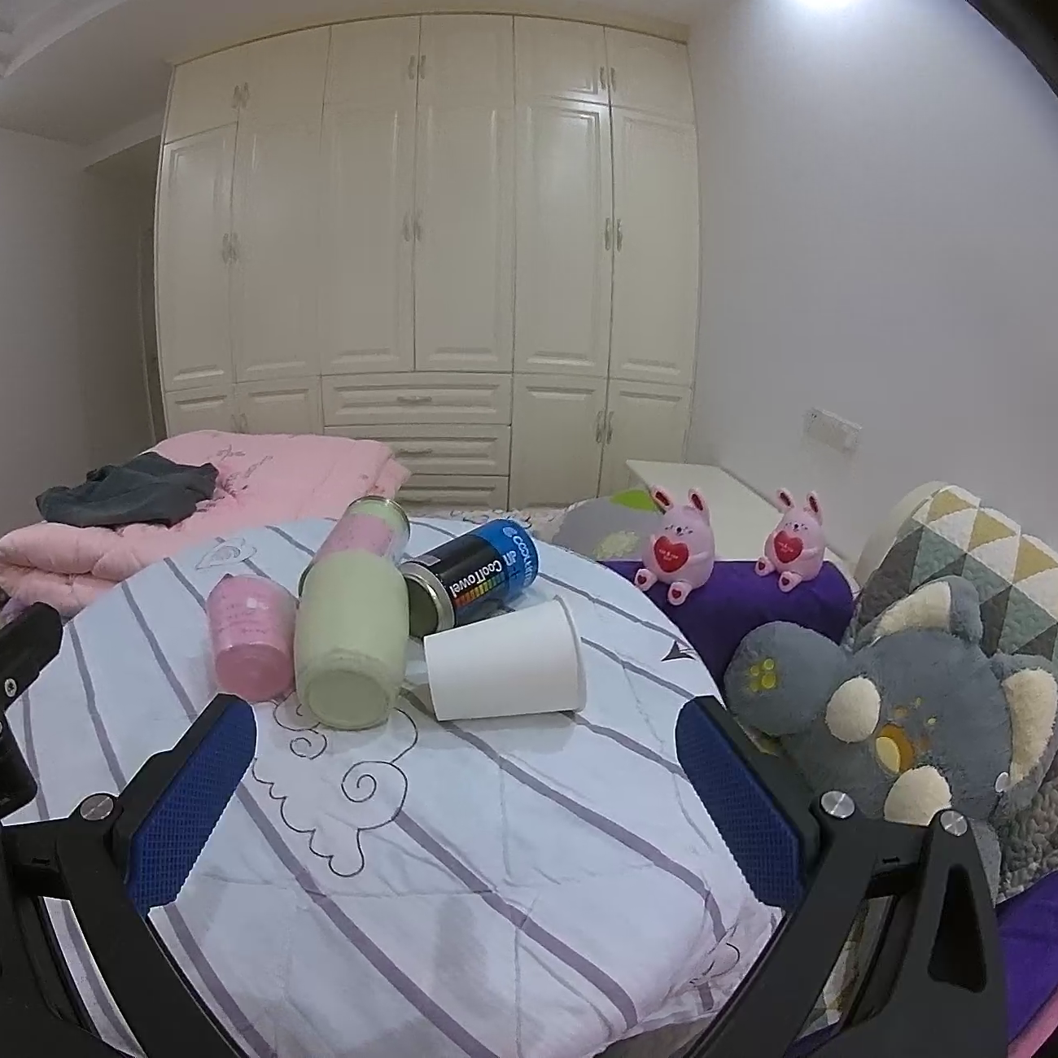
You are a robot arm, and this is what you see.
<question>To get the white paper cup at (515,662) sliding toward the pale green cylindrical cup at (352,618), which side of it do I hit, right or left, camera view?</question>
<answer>right</answer>
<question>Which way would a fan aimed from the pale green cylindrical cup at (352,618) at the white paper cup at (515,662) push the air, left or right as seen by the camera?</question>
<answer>right</answer>
